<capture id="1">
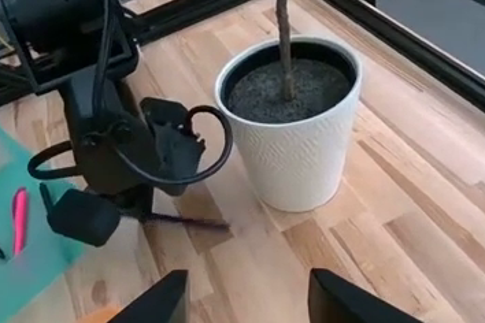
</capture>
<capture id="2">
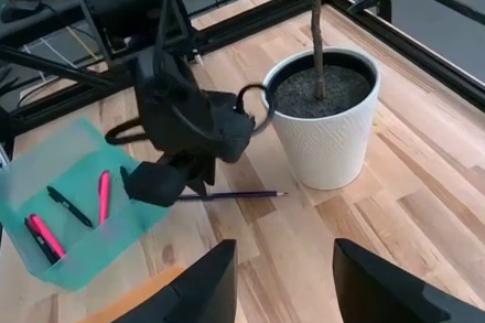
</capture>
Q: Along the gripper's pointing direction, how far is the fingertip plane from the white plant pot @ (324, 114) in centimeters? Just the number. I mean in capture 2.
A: 30.4
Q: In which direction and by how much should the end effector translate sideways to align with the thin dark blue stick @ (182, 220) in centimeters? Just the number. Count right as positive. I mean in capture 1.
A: -4.4
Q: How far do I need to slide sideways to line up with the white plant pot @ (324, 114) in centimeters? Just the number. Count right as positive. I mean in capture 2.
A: +6.5
